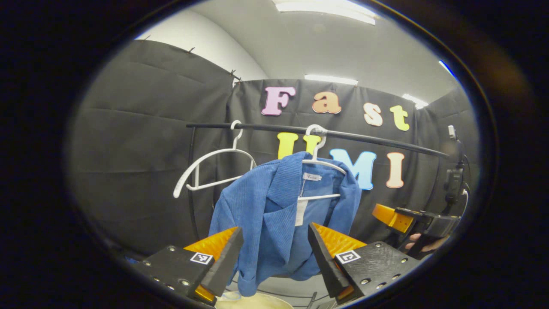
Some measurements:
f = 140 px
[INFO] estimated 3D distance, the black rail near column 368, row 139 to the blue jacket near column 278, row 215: 30.7 cm
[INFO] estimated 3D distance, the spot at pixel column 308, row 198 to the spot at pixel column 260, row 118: 107.4 cm
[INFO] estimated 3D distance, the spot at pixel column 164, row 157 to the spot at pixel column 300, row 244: 100.4 cm
